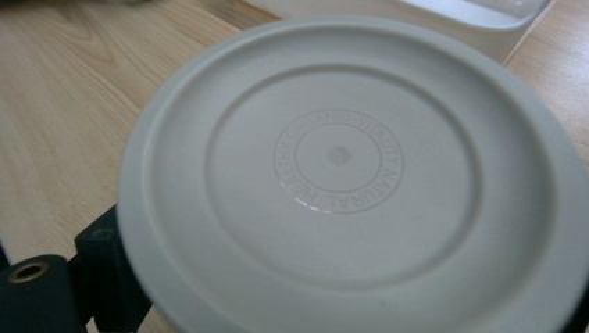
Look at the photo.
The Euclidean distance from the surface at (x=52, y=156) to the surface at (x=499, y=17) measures 31cm.
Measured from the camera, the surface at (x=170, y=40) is 23cm away.
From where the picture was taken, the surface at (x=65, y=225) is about 14cm away.
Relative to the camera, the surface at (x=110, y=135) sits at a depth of 17cm.
